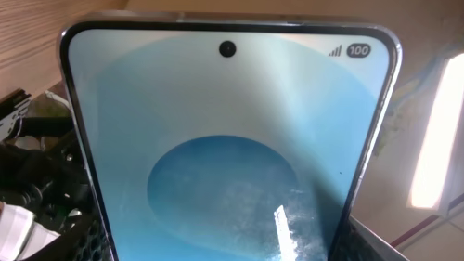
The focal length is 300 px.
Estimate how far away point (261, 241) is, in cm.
8.6
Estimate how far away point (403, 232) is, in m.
2.492
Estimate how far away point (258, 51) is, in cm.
6.3
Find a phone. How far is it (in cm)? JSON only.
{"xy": [227, 109], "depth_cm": 6.8}
